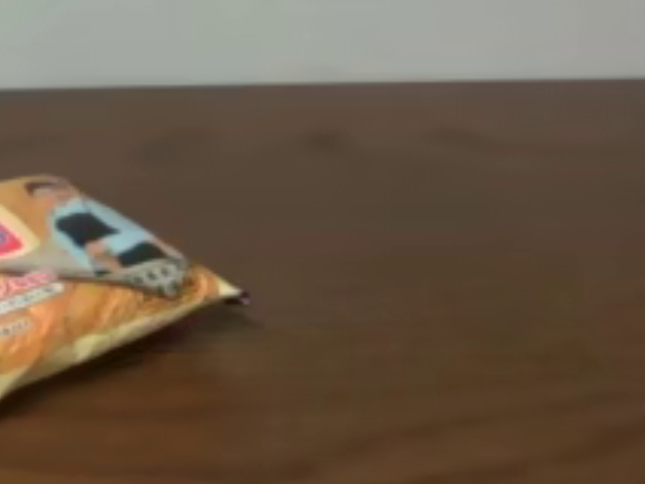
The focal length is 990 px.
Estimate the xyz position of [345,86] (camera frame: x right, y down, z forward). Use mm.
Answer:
(11, -94, 617)

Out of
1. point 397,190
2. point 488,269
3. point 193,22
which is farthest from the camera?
point 193,22

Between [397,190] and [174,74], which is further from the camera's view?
[174,74]

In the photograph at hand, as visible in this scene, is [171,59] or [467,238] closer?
[467,238]

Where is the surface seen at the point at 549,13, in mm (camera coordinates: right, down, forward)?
(127, -133, 619)

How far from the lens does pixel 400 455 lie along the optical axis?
346 mm

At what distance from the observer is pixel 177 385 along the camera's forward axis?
365mm

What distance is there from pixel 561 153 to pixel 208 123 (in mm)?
186

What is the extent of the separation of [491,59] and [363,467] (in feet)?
1.156

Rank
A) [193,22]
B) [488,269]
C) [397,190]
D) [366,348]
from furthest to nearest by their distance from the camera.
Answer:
[193,22] > [397,190] > [488,269] > [366,348]

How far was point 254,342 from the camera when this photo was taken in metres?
0.391

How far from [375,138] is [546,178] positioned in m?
0.088

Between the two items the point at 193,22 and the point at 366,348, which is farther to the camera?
the point at 193,22

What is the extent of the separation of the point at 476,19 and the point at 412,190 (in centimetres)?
15.5

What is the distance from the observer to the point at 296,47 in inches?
23.73

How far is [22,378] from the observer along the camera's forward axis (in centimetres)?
33.1

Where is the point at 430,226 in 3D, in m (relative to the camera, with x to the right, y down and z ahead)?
(0.047, -0.007, 0.480)

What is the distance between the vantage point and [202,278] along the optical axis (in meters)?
0.374

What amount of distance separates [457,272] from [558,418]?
9.2 centimetres

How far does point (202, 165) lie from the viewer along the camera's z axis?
516mm

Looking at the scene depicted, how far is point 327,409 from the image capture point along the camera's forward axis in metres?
0.362

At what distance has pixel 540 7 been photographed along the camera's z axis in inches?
24.29
